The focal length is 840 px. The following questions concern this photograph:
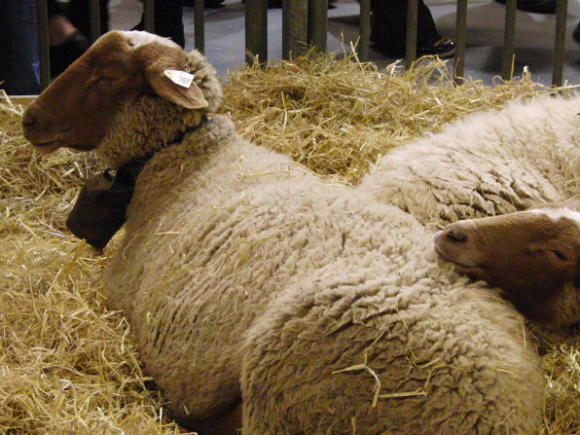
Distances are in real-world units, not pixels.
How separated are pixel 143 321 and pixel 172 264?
0.82 feet

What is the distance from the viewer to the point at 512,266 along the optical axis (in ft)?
8.86

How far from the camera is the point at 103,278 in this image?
11.6ft

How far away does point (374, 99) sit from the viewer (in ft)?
15.9

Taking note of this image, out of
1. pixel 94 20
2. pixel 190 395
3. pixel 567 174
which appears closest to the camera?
pixel 190 395

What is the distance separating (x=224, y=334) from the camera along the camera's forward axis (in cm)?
284

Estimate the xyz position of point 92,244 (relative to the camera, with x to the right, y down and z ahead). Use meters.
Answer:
(-0.87, 0.12, 3.71)

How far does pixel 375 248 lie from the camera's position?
107 inches

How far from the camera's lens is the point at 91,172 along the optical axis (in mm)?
4770

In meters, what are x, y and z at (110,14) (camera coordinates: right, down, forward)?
(-1.62, -1.84, 7.58)

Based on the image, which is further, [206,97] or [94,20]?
[94,20]

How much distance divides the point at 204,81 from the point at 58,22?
142 inches

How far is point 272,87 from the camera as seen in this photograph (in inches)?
194

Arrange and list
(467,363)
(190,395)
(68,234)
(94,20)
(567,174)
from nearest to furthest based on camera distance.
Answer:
(467,363)
(190,395)
(567,174)
(68,234)
(94,20)

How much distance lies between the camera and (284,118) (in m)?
4.71

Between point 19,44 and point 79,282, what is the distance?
2.72m

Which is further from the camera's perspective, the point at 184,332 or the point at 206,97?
the point at 206,97

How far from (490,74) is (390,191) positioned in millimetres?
4151

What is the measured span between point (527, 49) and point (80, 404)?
6521mm

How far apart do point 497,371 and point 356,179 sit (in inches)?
78.4

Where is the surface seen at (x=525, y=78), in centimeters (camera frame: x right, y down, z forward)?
(138, -82, 494)

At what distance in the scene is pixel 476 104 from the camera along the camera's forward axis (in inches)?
190

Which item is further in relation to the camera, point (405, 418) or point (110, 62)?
point (110, 62)
